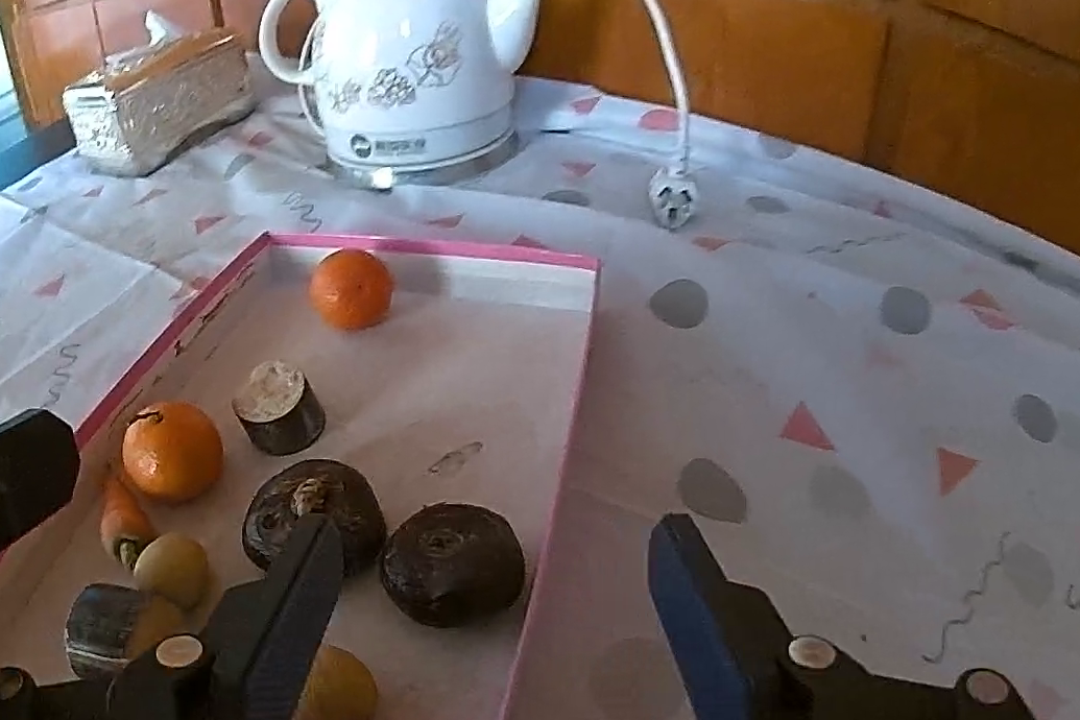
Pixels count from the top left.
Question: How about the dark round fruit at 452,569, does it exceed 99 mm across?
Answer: nope

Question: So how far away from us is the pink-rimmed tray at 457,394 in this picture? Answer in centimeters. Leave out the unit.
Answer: 27.0

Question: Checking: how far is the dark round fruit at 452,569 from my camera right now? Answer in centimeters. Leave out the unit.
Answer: 16.7

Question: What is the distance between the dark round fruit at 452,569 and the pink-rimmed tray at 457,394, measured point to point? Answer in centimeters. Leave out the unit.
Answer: 11.1

